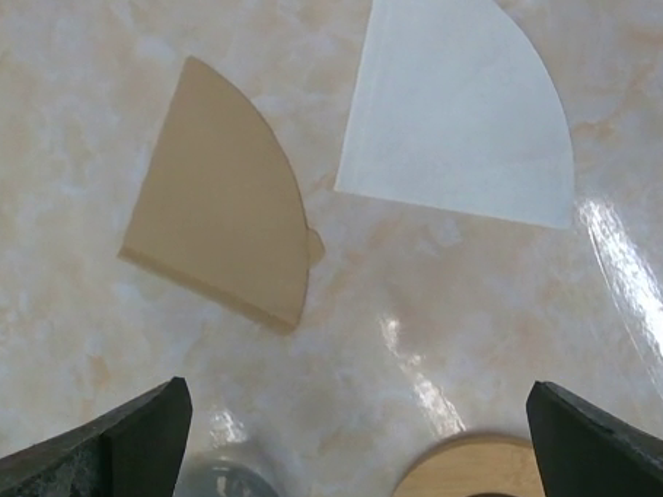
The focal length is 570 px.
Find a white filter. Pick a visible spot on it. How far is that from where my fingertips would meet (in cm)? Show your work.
Where the fingertips would meet: at (358, 391), depth ~ 14.9 cm
White filter: at (458, 126), depth ~ 28.0 cm
Forward = object depth - fingertip depth = 28.0 - 14.9 = 13.1 cm
Right of the fingertips ~ 4.6 cm
Down from the fingertips ~ -11.2 cm
Total distance = sqrt(forward**2 + right**2 + down**2) = sqrt(13.1**2 + 4.6**2 + (-11.2)**2) = 17.8 cm
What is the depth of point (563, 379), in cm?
28.2
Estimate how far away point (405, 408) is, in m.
0.30
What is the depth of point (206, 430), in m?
0.33
